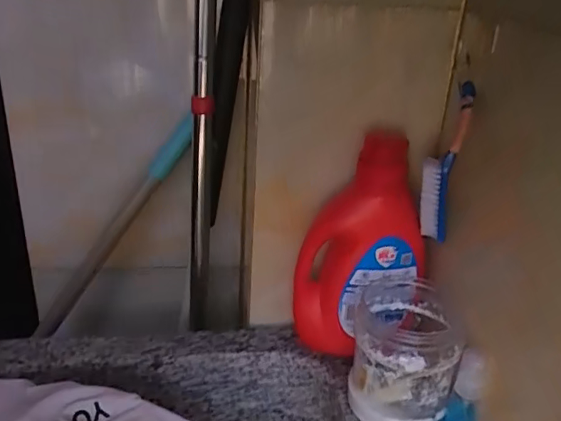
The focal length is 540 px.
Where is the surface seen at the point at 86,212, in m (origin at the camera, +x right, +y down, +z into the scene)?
(-0.361, 0.005, 1.001)

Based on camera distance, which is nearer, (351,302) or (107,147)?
(351,302)

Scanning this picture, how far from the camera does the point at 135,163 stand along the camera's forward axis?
0.845 metres

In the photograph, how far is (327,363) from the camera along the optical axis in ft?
1.936

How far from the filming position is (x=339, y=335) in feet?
1.927

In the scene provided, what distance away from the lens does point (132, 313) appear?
0.834m

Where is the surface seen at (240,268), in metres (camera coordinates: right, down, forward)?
(-0.060, 0.087, 0.809)

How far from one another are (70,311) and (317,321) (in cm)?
42.0

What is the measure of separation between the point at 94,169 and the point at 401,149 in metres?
0.587

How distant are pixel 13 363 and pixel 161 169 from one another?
1.169 ft

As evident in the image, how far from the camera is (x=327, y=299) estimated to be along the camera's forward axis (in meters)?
0.589

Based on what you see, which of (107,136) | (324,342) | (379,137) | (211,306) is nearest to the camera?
(379,137)

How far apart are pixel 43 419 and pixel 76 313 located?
0.376 metres

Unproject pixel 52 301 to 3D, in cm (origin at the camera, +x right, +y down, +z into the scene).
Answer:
(-35.2, 14.0, 83.0)

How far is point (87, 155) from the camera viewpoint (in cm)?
90.1

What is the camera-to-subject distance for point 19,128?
940 millimetres

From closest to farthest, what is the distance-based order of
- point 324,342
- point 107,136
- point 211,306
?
point 324,342, point 211,306, point 107,136

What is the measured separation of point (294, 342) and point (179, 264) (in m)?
0.272

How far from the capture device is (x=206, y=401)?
623mm

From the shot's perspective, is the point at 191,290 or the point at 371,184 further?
the point at 191,290

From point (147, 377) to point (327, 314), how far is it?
0.695ft

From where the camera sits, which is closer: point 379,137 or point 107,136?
point 379,137

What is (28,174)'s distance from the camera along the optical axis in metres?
0.999
